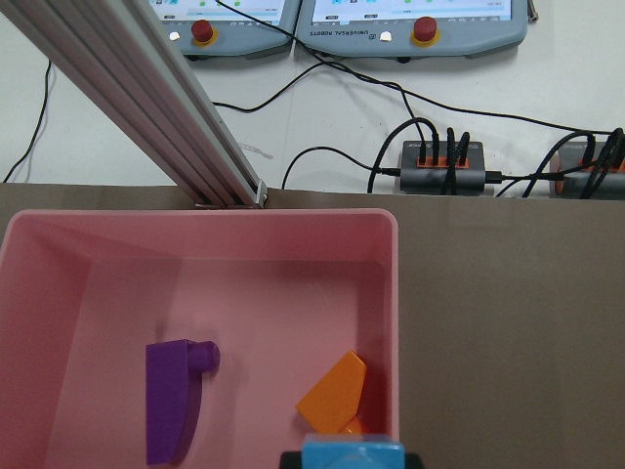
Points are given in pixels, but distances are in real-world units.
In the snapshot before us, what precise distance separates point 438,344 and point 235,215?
20.2cm

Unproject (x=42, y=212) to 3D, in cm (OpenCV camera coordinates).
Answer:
(-22.7, -1.7, 37.8)

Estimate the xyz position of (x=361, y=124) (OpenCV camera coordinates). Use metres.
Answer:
(0.063, -0.143, 0.594)

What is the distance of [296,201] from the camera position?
0.447 meters

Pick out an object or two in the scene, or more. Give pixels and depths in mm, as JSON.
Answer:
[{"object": "metal post", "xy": [146, 107], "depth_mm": 290}, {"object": "blue block", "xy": [352, 455], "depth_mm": 127}]

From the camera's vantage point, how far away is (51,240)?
0.414 metres

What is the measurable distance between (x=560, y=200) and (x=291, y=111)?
14.07 inches

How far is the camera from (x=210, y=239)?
0.401 metres

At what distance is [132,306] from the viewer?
44.2cm

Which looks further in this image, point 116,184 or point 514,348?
point 116,184

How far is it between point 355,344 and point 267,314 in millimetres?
86

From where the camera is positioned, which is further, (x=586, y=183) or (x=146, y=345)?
(x=586, y=183)

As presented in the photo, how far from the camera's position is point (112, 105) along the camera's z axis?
29.3cm

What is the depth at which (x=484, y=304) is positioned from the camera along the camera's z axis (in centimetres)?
38.9

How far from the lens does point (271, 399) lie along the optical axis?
15.37 inches

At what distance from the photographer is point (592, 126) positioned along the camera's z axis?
540 millimetres

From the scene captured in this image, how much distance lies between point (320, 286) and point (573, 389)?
0.221 meters
